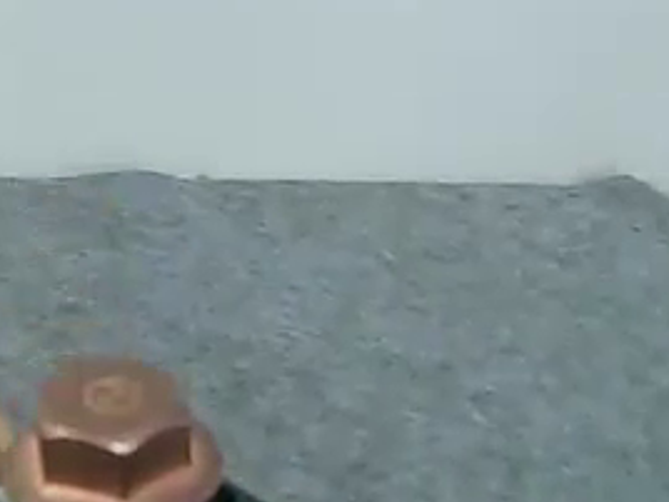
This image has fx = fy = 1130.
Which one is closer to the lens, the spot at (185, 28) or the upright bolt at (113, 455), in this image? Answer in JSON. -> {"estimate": "upright bolt at (113, 455)"}
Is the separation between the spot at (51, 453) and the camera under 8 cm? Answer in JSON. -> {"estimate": false}
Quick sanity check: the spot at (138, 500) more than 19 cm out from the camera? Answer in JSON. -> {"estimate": false}
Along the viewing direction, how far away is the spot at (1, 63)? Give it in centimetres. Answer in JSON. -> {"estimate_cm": 54.8}
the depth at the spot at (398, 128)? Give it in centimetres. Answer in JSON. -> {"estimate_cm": 72.5}
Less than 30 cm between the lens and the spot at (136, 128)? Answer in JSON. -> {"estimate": false}
